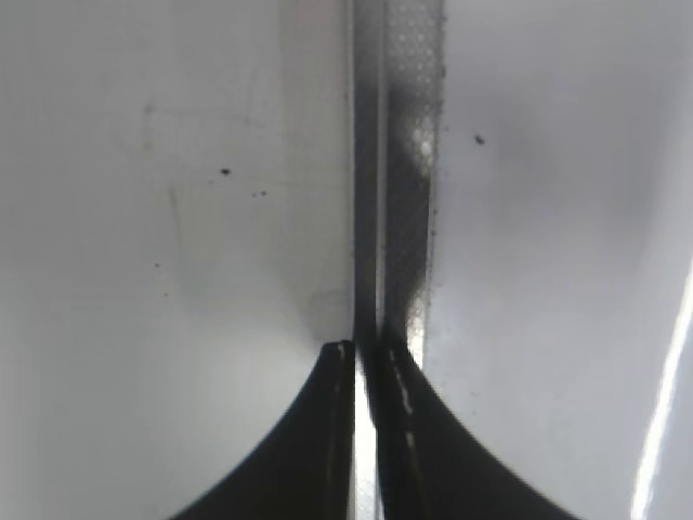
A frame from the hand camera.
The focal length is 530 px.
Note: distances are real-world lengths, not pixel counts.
> Report the point-to-point distance between the spot at (452, 358) and the spot at (377, 251). No need to be exact.
Close to 3 centimetres.
> Is the spot at (377, 251) nearer the camera than the spot at (526, 488) is?
nope
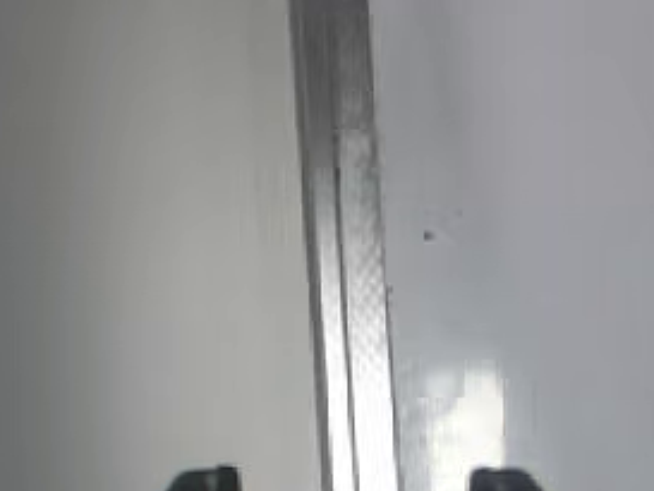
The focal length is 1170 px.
> Report the point-to-point distance between the spot at (58, 463) and the spot at (334, 458). No need to be exact.
Close to 7 centimetres.
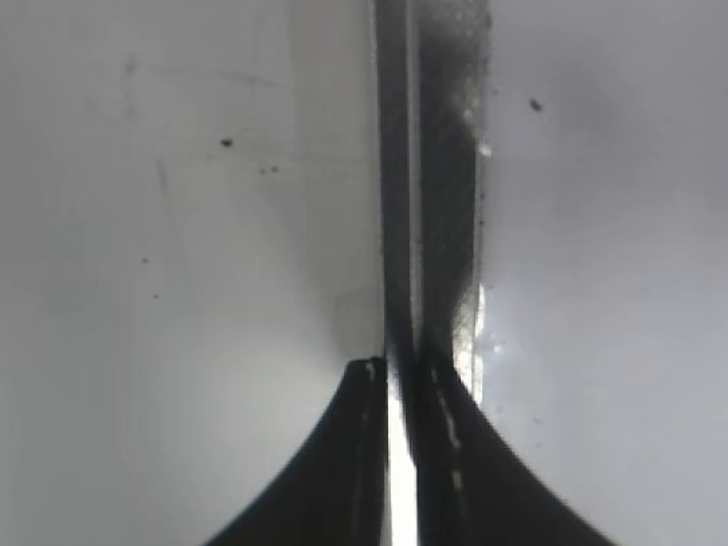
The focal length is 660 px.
> Report the point-to-point distance between the spot at (614, 444) and the spot at (11, 209). No need to be exact.
Close to 12 centimetres.
